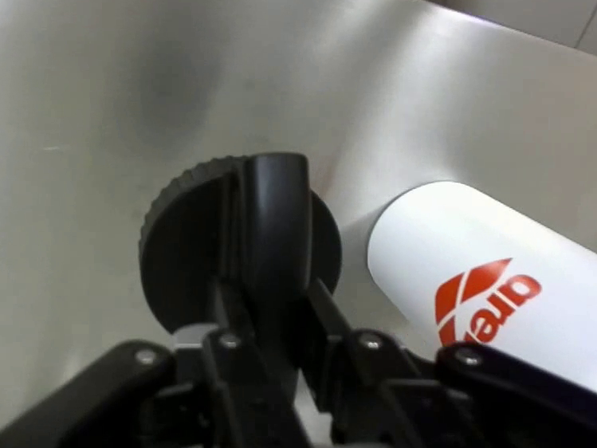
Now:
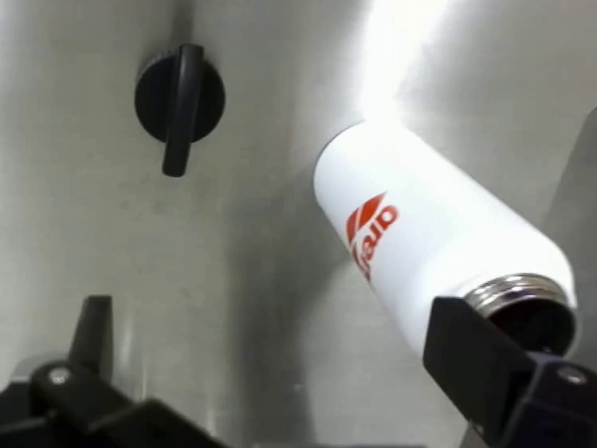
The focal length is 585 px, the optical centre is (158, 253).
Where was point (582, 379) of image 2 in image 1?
on the gripper
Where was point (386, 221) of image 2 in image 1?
[520, 294]
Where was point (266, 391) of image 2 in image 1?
out of view
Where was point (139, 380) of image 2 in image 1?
hidden
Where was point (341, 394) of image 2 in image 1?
out of view
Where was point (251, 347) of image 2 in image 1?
hidden
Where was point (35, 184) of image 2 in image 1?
[31, 161]
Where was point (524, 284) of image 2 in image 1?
out of view
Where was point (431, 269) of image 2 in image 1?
out of view
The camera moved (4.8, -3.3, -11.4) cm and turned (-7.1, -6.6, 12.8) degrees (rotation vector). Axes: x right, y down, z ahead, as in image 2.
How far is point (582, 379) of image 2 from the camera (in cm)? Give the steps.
In image 1: it moves with the camera, so can't triangulate
Estimated depth ≈ 11.4 cm
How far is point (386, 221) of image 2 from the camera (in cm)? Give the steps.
In image 1: (520, 294)
Lens distortion: small
With the camera's turn undone = (520, 294) rotated by (7.1, 6.6, -12.8) degrees = (616, 126)
Shift in x = 616 - 386 = 230 px
Pixels from centre = 616 - 158 = 458 px
Depth = (focal length × move right - pixels from centre × move ahead) / shift = (585 × 4.8 - 458 × (-11.4)) / 230 = (2808 - (-5221.2)) / 230 = 8029.2 / 230 = 34.9 cm
